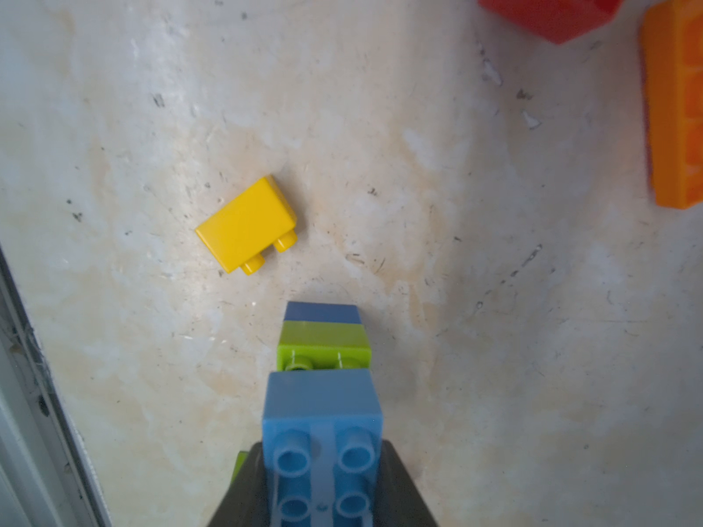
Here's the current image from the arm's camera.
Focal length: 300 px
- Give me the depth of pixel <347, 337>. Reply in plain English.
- I'd say 4.2 in.
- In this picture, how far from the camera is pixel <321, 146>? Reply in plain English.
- About 4.4 in.
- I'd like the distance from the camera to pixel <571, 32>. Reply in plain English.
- Close to 3.8 in.
